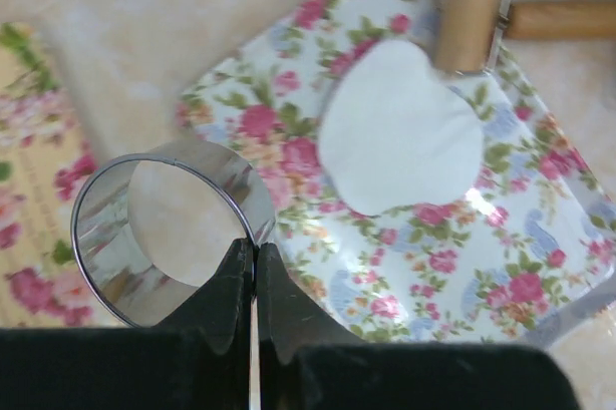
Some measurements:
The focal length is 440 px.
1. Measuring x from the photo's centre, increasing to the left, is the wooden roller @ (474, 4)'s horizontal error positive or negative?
negative
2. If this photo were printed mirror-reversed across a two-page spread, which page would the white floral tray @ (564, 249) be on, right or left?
left
